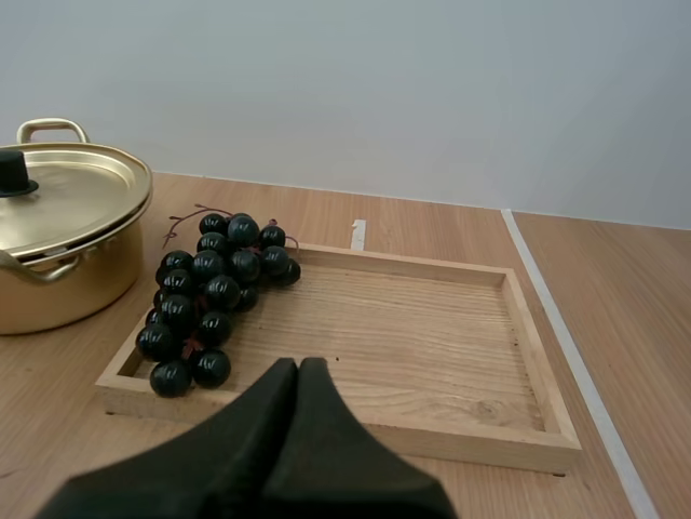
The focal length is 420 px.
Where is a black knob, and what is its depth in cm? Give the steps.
Pixel: (15, 183)
Opposite edges: (19, 151), (19, 195)
Size in pixels = 195 - 151 = 44 px
Actual size: about 2.8 cm
Distance from the camera = focal length * actual size / size in pixels = 420 * 2.8 / 44 = 26.7 cm
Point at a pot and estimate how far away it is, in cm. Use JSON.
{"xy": [76, 199], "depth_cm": 28.2}
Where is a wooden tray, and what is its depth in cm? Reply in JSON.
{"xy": [430, 345], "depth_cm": 28.6}
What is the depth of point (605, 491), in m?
0.22
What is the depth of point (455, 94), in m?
0.41
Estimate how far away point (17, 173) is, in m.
0.27
